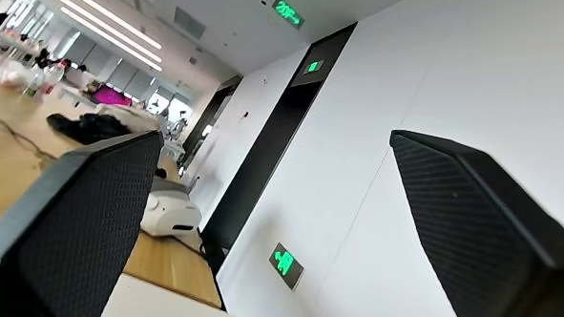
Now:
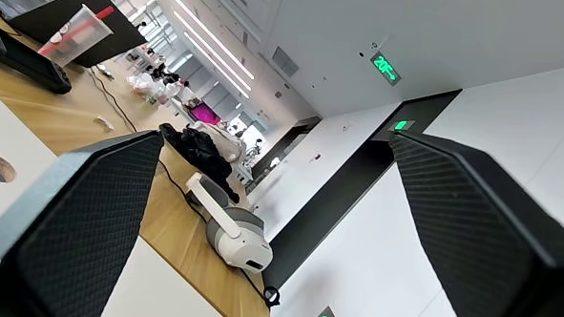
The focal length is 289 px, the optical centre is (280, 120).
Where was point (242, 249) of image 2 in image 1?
[164, 217]
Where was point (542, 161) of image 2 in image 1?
[425, 71]
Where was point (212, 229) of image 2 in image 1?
hidden
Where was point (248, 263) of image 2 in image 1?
[175, 227]
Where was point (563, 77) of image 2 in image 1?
out of view
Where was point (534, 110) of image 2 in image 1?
[416, 28]
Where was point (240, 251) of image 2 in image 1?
[163, 219]
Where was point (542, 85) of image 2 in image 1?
[420, 5]
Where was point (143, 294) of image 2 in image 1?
hidden
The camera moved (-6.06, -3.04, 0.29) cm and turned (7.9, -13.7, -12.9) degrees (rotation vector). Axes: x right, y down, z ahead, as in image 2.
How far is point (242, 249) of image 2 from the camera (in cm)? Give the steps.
In image 1: (164, 217)
Lens distortion: small
Without the rotation = (164, 217) rotated by (-7.9, 13.7, 12.9) degrees = (212, 234)
Parallax in x = 212 − 242 = -30 px
Pixels from centre = 212 − 280 = -68 px
Depth = (focal length × move right − pixels from centre × move ahead) ÷ parallax = (289 × (-6.06) − (-68) × 0.29) ÷ (-30) = (-1751.34 − (-19.72)) ÷ (-30) = -1731.62 ÷ (-30) = 57.7 cm
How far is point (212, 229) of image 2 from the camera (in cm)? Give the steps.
In image 1: hidden, so can't triangulate
Depth by eye ≈ 62.3 cm
